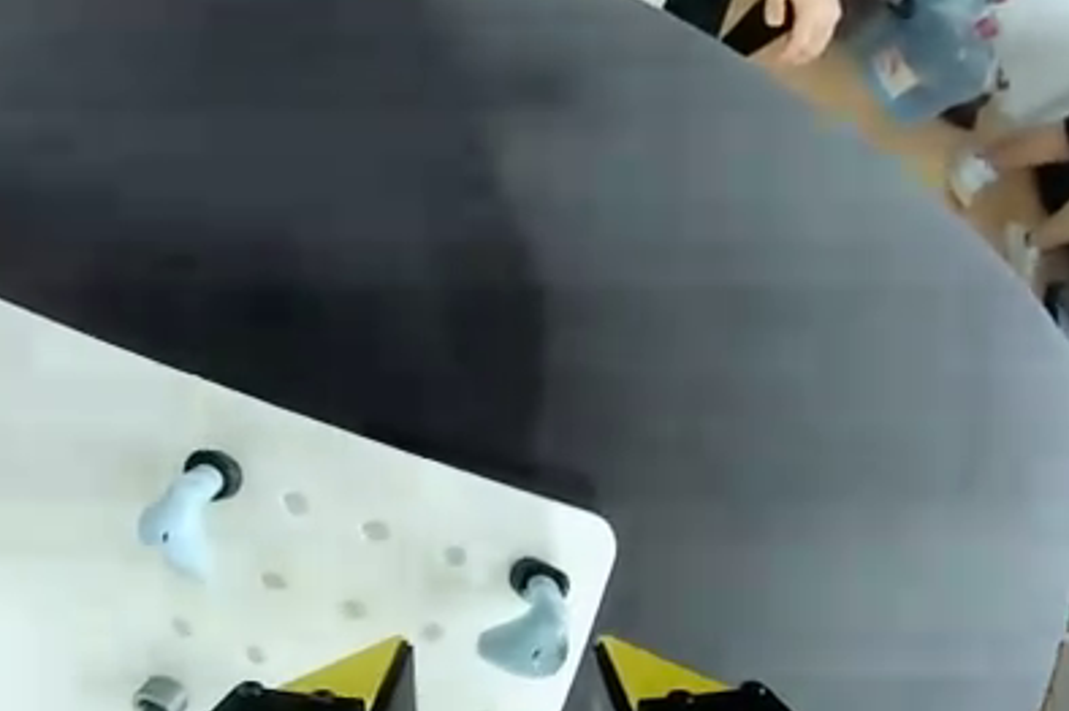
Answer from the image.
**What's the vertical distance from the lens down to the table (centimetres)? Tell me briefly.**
It's 14.4 cm up.

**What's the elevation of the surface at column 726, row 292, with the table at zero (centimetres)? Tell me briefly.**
It's 0.0 cm up.

